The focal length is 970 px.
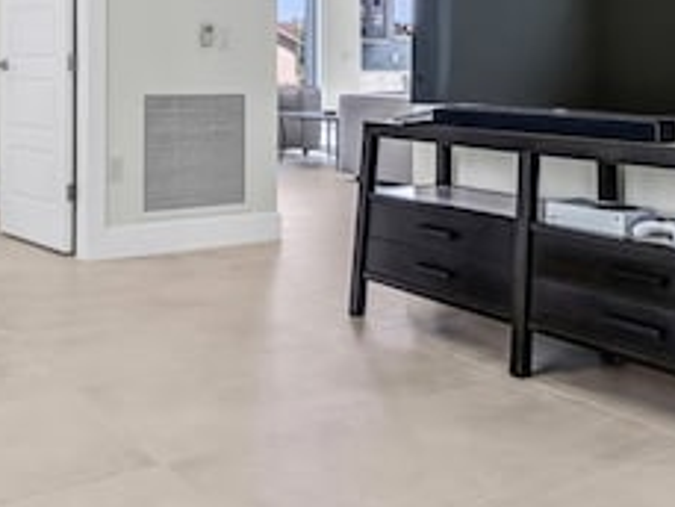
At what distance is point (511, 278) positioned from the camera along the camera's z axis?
290 cm

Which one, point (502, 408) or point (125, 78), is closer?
point (502, 408)

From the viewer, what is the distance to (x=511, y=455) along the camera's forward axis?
7.49ft

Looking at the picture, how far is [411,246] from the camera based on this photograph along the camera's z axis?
3.27 metres

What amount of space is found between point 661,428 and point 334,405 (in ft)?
2.64

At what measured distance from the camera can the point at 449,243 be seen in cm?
312

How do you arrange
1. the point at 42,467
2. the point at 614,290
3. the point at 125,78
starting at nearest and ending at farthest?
1. the point at 42,467
2. the point at 614,290
3. the point at 125,78

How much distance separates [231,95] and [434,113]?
1.79 m

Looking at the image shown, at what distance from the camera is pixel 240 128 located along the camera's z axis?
493 centimetres

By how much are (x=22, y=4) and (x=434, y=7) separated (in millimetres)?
2483

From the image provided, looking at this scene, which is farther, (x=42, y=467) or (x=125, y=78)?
(x=125, y=78)

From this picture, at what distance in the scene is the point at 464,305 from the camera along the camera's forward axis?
10.1 ft

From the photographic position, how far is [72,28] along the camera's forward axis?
444 centimetres

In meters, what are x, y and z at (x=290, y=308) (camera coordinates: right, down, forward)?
(-0.18, 0.19, 3.64)

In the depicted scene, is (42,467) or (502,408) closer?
(42,467)

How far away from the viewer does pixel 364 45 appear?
10618 mm

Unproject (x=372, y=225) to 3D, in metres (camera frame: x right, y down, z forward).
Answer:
(0.12, -0.11, 3.43)

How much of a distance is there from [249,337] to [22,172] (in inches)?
90.1

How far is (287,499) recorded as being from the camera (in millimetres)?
2025

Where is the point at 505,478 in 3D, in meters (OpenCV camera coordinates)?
(0.35, 0.47, 2.15)

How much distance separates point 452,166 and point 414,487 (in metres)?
1.85

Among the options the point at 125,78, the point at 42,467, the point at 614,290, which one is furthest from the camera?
the point at 125,78

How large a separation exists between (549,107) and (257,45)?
2.34 metres
